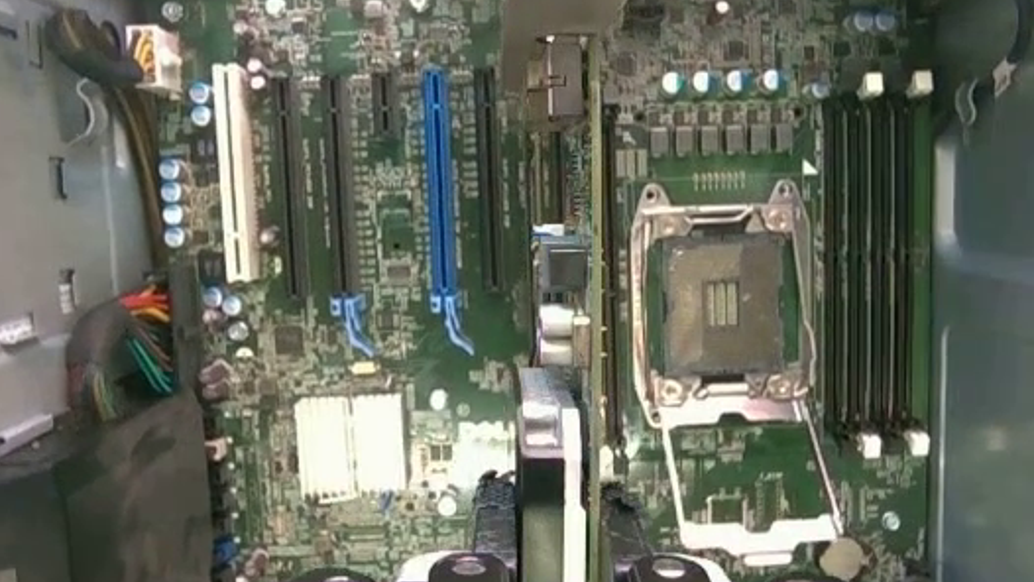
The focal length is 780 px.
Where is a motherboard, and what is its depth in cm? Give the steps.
Position in the image: (372, 213)
Endpoints: (168, 242), (928, 242)
Size in the image = 928 - 168 = 760 px
Physical size: about 31.6 cm
Distance from the camera = focal length * physical size / size in the image = 780 * 31.6 / 760 = 32.4 cm
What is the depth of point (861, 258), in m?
0.33
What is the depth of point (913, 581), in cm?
33.3
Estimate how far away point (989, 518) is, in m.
0.30
